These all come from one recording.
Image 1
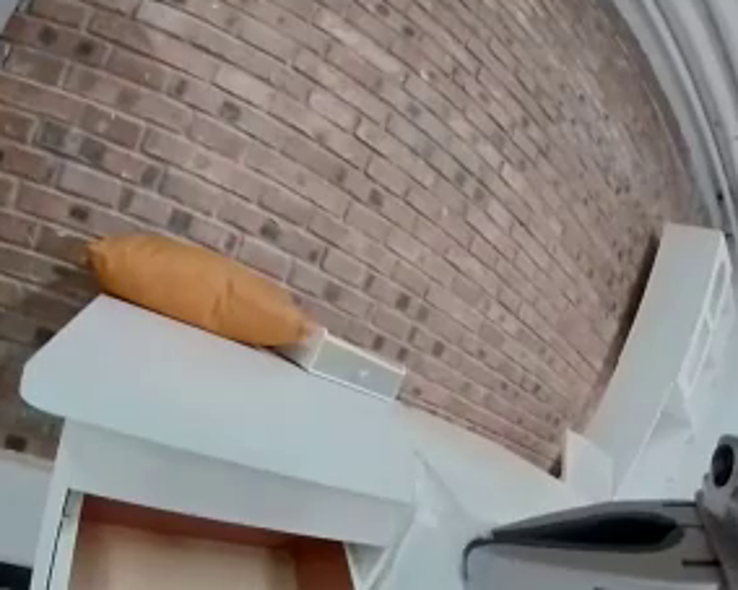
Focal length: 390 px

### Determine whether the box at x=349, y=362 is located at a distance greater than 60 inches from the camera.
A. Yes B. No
B

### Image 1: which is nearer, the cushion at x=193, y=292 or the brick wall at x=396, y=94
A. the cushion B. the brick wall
A

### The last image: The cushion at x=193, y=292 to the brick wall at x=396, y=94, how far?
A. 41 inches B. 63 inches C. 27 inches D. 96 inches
C

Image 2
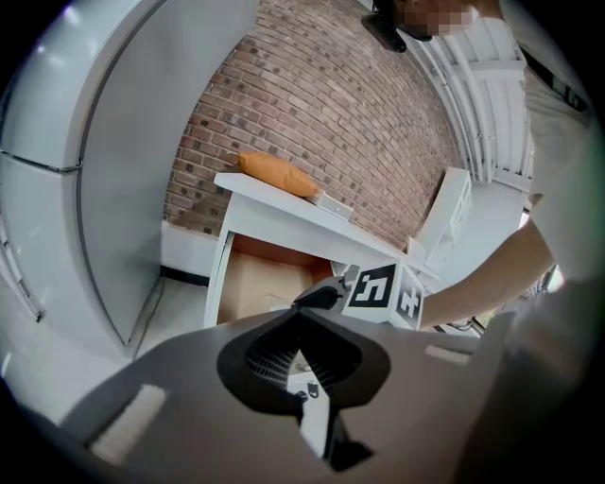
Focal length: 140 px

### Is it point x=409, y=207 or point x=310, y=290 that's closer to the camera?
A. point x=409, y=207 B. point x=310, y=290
B

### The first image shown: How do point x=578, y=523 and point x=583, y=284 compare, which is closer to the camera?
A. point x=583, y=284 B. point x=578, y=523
B

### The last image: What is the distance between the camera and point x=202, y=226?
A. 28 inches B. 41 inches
A

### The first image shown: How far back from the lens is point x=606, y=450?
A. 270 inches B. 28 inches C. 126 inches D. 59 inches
D

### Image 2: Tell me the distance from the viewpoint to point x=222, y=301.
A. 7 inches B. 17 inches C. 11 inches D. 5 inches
C

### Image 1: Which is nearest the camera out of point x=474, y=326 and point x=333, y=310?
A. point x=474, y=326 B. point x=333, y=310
B

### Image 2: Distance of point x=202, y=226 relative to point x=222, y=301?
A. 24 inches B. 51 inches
A

